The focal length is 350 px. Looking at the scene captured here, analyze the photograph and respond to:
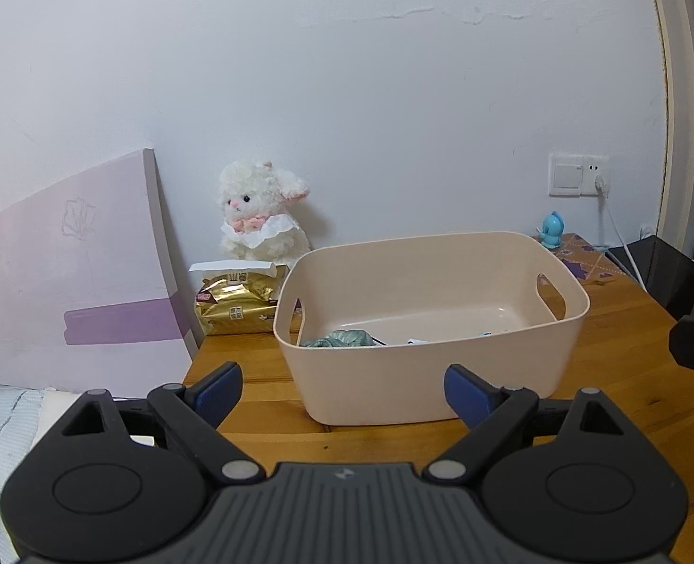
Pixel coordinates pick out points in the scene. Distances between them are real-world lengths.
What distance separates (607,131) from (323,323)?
0.73 m

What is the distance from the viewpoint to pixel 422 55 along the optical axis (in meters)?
0.52

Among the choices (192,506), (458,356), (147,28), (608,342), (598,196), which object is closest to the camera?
(192,506)

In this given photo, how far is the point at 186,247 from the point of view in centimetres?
69.6

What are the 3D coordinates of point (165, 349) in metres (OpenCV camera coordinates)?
(-0.385, 0.143, 0.670)

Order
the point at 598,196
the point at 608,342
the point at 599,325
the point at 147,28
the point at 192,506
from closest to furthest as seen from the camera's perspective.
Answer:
the point at 192,506 → the point at 608,342 → the point at 599,325 → the point at 147,28 → the point at 598,196

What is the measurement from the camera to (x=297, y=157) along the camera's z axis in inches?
24.23

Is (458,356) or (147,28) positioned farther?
(147,28)

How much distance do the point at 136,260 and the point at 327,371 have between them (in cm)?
52.8

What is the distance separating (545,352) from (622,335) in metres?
0.24

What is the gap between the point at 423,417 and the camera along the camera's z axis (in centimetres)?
31.8

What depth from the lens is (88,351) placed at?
68.4cm

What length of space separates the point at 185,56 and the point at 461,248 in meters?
0.59

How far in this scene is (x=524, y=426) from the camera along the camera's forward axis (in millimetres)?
80

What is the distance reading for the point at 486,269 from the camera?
1.471ft

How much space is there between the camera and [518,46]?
0.50 meters

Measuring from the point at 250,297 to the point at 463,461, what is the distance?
1.531 ft

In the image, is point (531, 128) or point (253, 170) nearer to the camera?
point (253, 170)

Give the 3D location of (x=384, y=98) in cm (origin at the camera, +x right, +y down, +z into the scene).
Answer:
(6.7, -32.5, 56.4)

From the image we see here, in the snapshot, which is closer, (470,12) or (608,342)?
(608,342)

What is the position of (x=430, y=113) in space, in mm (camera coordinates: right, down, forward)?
(153, -305, 576)

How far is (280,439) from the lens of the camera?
337 millimetres

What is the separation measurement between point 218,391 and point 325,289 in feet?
1.13
